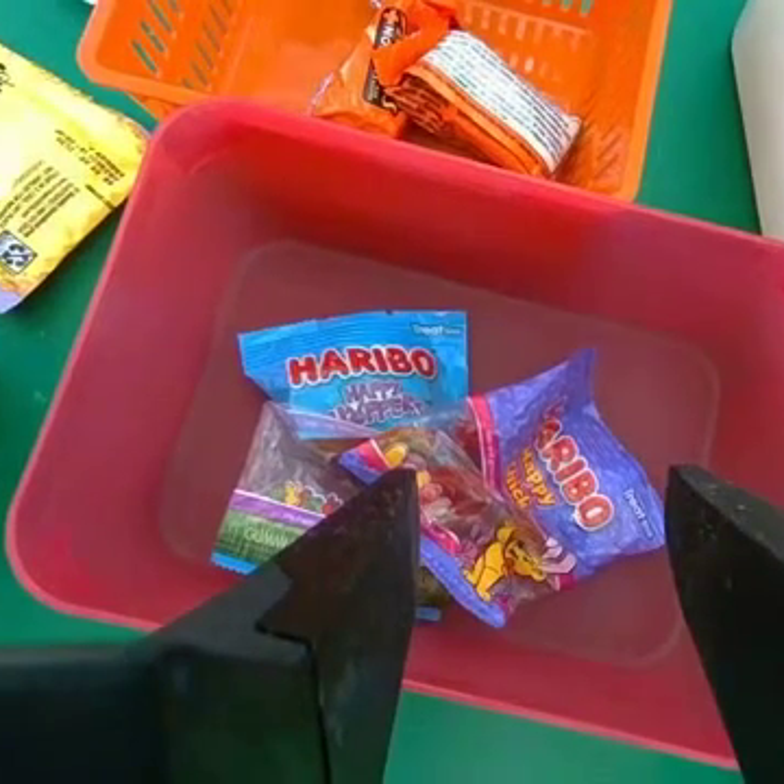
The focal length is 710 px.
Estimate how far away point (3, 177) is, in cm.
22.0
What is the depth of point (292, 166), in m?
0.195
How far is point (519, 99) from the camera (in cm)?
22.9
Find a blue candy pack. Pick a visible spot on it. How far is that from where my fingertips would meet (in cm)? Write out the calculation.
Where the fingertips would meet: at (538, 510), depth: about 10.9 cm
Blue candy pack: at (369, 369), depth: about 21.5 cm
Forward = object depth - fingertip depth = 21.5 - 10.9 = 10.6 cm
Right of the fingertips: about -4.1 cm
Down from the fingertips: about -2.5 cm
Total distance = sqrt(forward^2 + right^2 + down^2) = sqrt(10.6^2 + (-4.1)^2 + (-2.5)^2) = 11.6 cm
